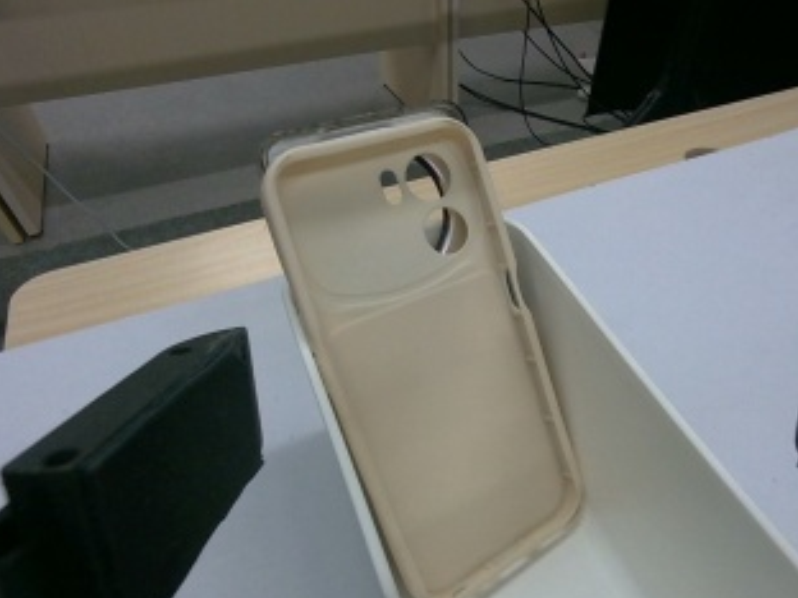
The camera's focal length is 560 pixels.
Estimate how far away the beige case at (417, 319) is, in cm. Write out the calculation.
Real size: about 17.5 cm
Edge pixels: (355, 130), (503, 576)
Size in pixels = sqrt((503 - 355)^2 + (576 - 130)^2) = 470 px
Distance = focal length * real size / size in pixels = 560 * 17.5 / 470 = 20.9 cm
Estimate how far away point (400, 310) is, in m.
0.20
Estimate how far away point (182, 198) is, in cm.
156.0
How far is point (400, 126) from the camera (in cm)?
19.4
